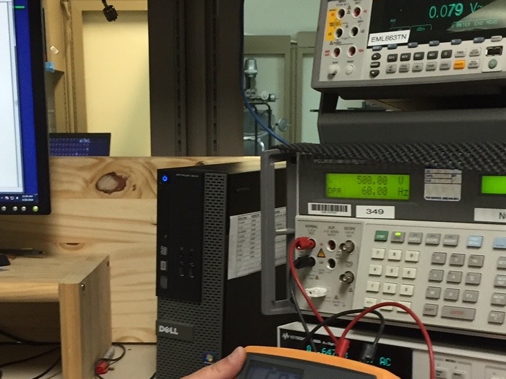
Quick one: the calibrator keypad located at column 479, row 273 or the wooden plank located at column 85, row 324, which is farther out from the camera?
The wooden plank.
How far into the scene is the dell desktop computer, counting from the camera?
4.0 feet.
